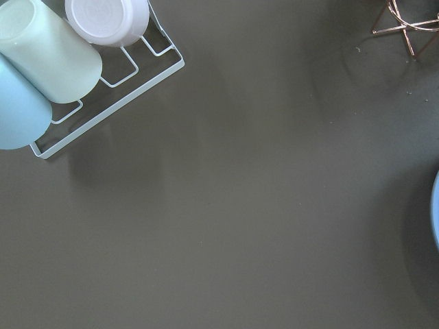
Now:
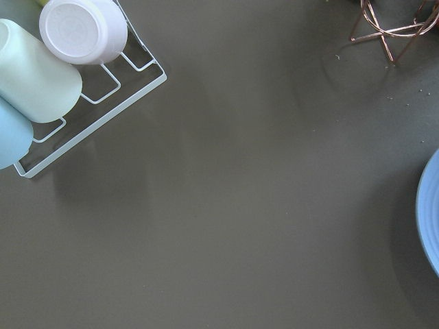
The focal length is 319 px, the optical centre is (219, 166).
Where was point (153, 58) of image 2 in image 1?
[171, 43]
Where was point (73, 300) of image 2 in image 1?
[85, 281]
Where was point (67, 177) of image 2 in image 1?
[82, 159]
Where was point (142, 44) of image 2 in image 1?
[161, 29]
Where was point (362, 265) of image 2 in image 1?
[374, 258]
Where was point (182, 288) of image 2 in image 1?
[194, 273]
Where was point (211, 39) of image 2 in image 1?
[231, 26]
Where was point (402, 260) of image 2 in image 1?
[414, 255]
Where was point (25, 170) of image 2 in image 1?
[41, 151]
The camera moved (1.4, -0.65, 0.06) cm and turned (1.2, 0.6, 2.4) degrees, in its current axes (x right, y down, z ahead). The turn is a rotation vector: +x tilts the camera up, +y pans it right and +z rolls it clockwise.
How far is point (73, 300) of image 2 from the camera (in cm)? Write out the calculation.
In image 1: (85, 281)
Lens distortion: small
With the camera's turn undone = (85, 281) rotated by (-1.2, -0.6, -2.4) degrees = (85, 295)
Parallax in x = 85 - 73 = 12 px
Pixels from centre = 85 - 219 = -134 px
Depth = (focal length * move right - pixels from centre * move ahead) / parallax = (319 * 1.4 - (-134) * 0.06) / 12 = (446.6 - (-8.04)) / 12 = 454.64 / 12 = 37.9 cm
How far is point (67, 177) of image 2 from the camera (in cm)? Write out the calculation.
In image 1: (82, 159)
Lens distortion: small
With the camera's turn undone = (82, 159) rotated by (-1.2, -0.6, -2.4) degrees = (78, 172)
Parallax in x = 78 - 67 = 11 px
Pixels from centre = 78 - 219 = -141 px
Depth = (focal length * move right - pixels from centre * move ahead) / parallax = (319 * 1.4 - (-141) * 0.06) / 11 = (446.6 - (-8.46)) / 11 = 455.06 / 11 = 41.4 cm
